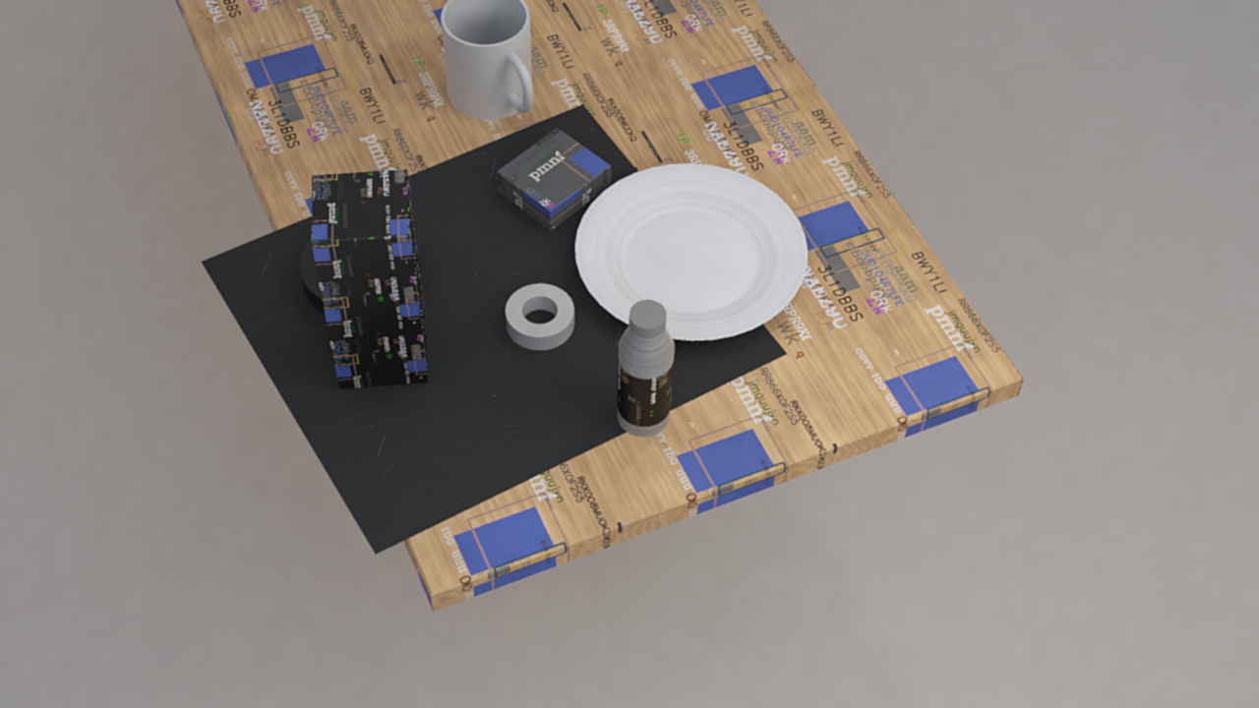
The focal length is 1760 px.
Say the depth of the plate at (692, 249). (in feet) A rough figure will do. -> roughly 5 feet
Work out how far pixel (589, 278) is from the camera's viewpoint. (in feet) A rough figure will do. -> roughly 5 feet
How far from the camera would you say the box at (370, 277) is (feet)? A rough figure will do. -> roughly 5 feet
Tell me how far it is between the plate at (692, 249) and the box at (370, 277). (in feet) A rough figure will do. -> roughly 1 foot
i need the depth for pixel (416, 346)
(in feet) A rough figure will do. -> roughly 5 feet
